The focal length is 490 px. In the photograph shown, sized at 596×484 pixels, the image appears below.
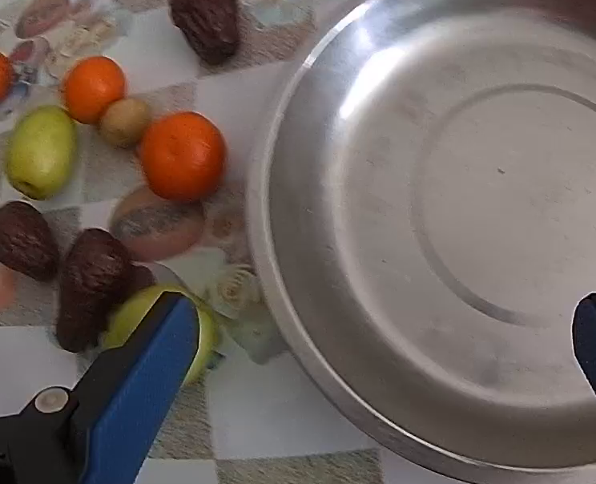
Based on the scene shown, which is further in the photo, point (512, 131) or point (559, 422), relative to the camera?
point (512, 131)

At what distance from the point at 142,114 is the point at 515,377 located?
21.1 centimetres

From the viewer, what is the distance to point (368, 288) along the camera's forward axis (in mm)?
201

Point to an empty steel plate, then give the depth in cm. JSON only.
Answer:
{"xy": [521, 204], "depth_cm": 19.7}

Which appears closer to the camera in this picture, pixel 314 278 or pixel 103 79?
pixel 314 278

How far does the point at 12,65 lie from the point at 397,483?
0.35 meters

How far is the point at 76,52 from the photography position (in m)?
0.28

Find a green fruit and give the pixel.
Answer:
(144, 307)

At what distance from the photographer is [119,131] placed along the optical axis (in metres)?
0.23

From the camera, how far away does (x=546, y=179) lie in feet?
0.65

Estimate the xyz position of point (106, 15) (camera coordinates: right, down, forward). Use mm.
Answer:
(-133, -142, 285)

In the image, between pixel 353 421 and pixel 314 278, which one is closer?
pixel 353 421

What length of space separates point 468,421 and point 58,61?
310mm

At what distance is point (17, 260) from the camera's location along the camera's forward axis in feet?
0.72

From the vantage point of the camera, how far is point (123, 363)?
91mm

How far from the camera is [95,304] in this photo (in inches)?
8.05

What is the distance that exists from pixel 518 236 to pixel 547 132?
54mm

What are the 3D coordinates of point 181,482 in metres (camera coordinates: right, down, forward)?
(-0.054, 0.106, 0.194)

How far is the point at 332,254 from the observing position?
204 mm
